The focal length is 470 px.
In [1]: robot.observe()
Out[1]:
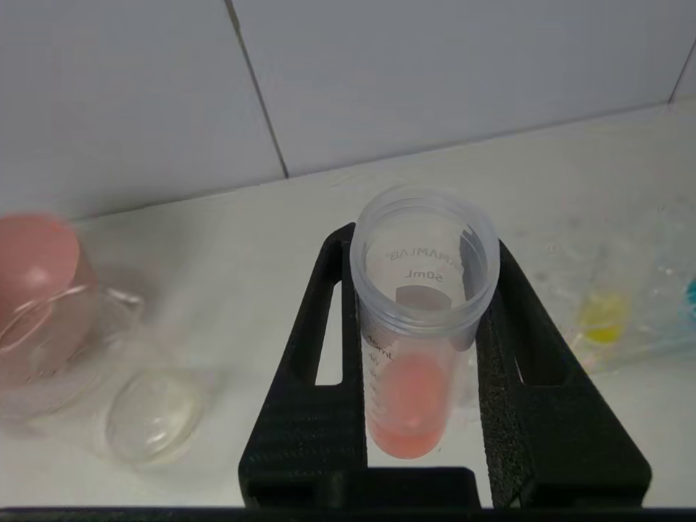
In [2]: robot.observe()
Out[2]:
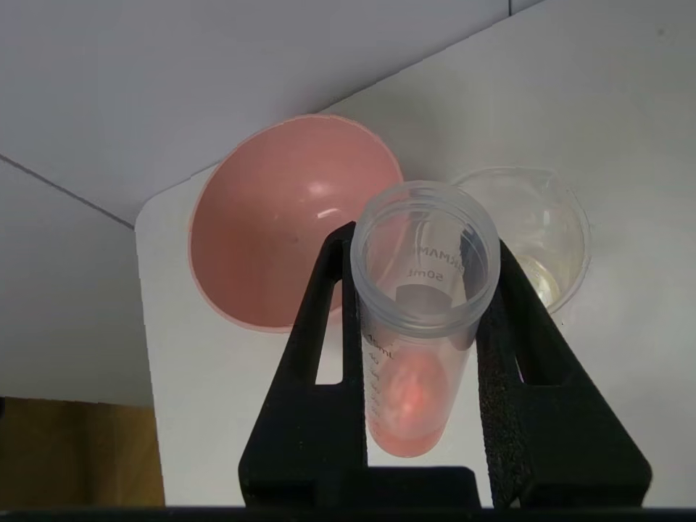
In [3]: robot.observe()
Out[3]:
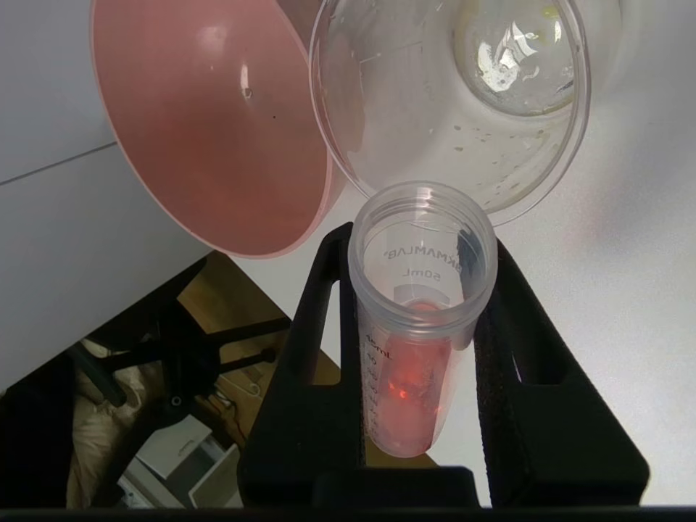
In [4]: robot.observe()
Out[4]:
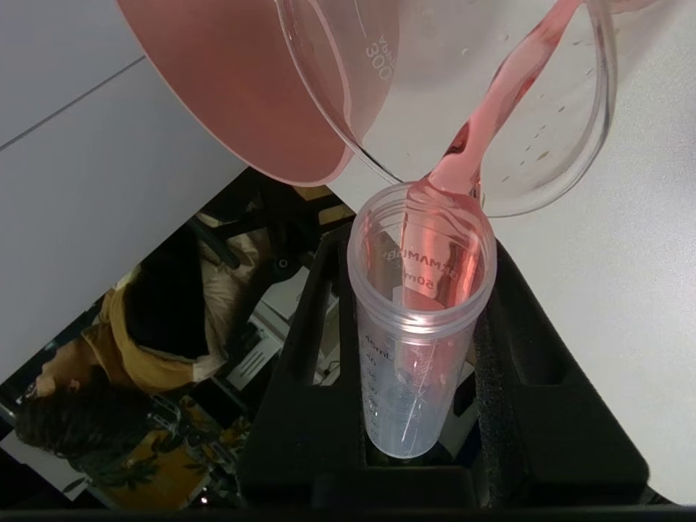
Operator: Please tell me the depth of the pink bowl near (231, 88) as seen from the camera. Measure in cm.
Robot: 26.9 centimetres
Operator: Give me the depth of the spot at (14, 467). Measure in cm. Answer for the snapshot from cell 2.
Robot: 139.4 centimetres
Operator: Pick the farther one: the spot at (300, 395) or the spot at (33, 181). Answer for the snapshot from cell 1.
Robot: the spot at (33, 181)
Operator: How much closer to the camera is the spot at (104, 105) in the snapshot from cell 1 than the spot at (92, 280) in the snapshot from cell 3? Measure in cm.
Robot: 19.9 centimetres
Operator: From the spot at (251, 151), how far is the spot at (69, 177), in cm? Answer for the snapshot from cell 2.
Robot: 17.5 centimetres
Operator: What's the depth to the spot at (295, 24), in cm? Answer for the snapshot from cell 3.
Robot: 17.0 centimetres
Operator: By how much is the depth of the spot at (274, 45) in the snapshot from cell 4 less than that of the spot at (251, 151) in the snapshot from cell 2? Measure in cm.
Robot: 7.5 centimetres
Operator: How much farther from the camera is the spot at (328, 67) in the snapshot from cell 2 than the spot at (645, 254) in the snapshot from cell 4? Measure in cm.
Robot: 16.2 centimetres
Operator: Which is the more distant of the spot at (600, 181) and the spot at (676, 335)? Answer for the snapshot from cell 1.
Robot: the spot at (600, 181)
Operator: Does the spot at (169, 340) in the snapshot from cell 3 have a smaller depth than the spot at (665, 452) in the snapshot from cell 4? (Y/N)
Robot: N
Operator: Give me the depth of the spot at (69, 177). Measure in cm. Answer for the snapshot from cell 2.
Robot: 40.2 centimetres
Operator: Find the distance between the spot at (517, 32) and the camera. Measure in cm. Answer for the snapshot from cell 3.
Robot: 20.0 centimetres
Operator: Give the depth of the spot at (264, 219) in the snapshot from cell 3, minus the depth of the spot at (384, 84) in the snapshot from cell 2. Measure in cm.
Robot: -13.2 centimetres
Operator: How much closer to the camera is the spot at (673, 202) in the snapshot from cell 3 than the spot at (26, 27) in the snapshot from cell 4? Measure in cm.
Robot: 10.0 centimetres
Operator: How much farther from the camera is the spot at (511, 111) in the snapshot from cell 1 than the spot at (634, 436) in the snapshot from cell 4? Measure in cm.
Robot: 10.2 centimetres
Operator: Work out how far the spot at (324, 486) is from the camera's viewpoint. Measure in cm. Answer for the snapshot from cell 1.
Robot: 6.5 centimetres
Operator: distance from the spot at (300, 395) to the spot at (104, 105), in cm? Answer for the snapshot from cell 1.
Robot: 40.3 centimetres
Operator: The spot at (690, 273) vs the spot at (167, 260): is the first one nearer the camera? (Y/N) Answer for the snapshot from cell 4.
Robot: Y
